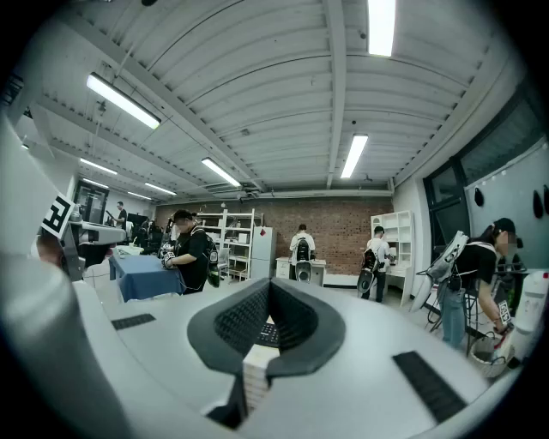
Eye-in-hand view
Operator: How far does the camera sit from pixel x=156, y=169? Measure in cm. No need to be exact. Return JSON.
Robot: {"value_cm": 296}
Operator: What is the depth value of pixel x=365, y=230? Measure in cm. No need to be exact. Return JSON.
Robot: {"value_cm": 309}
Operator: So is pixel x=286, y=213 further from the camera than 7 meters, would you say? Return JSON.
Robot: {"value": false}
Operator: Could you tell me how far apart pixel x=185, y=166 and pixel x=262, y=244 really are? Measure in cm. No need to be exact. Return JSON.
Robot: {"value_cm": 293}
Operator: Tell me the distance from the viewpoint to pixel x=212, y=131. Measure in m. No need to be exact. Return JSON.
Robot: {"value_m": 1.85}
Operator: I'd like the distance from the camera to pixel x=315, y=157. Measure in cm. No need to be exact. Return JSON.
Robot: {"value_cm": 245}
